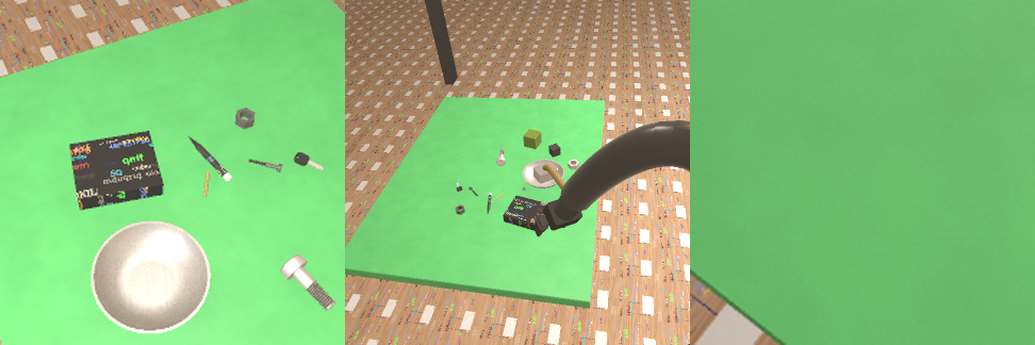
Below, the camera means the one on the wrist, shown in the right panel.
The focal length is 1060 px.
Range to point (978,79)?
[A] 765 millimeters
[B] 167 millimeters
[C] 460 millimeters
[D] 277 millimeters
Answer: D
What depth would a depth sensor at the camera report for point (983,69)?
[A] 471 millimeters
[B] 277 millimeters
Answer: B
What's the range from the camera to point (1020,169)?
[A] 188 millimeters
[B] 279 millimeters
Answer: B
Please tell me the depth of point (877,263) as seen from the camera.
[A] 139 millimeters
[B] 67 millimeters
[C] 596 millimeters
[D] 288 millimeters
Answer: D
Could you estimate how far point (852,0) is from the camera?
[A] 395 millimeters
[B] 279 millimeters
Answer: B
